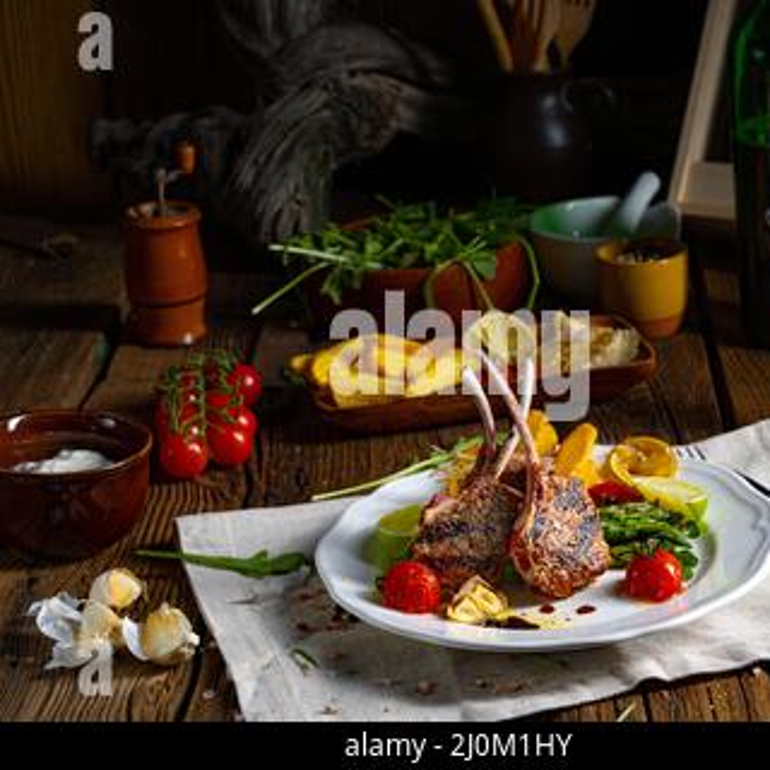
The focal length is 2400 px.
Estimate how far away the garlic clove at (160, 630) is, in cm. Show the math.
Endpoints: (121, 636), (199, 636)
Real span ≈ 4.1 cm
Span in the image = 199 - 121 = 78 px
Distance from the camera = focal length * real span / span in the image = 2400 * 4.1 / 78 = 126.2 cm
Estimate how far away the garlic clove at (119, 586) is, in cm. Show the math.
Endpoints: (96, 577), (141, 596)
Real span ≈ 2.7 cm
Span in the image = sqrt((141 - 96)^2 + (596 - 577)^2) = 49 px
Distance from the camera = focal length * real span / span in the image = 2400 * 2.7 / 49 = 132.2 cm
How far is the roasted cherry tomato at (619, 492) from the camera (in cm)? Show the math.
Endpoints: (590, 495), (636, 490)
Real span ≈ 2.6 cm
Span in the image = sqrt((636 - 590)^2 + (495 - 490)^2) = 46 px
Distance from the camera = focal length * real span / span in the image = 2400 * 2.6 / 46 = 135.7 cm
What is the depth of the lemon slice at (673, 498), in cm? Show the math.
Endpoints: (631, 478), (706, 509)
Real span ≈ 4.6 cm
Span in the image = sqrt((706 - 631)^2 + (509 - 478)^2) = 81 px
Distance from the camera = focal length * real span / span in the image = 2400 * 4.6 / 81 = 136.3 cm
